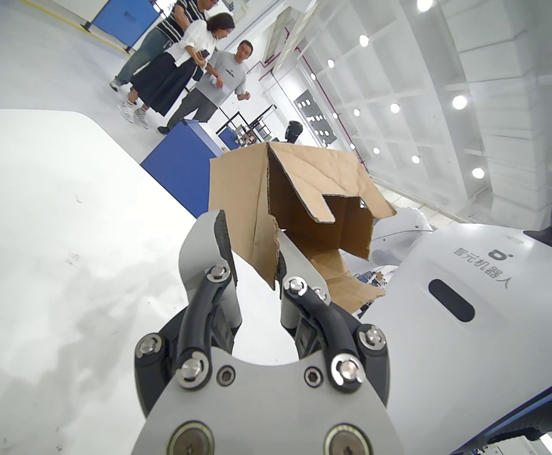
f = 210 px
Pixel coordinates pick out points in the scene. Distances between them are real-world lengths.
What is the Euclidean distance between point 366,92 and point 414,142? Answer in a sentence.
Point 414,142 lies at a distance from point 366,92 of about 1.56 m.
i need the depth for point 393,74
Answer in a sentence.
Point 393,74 lies at roughly 3.51 m from the camera.
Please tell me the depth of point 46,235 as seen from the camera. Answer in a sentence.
Looking through the camera, point 46,235 is about 0.29 m away.
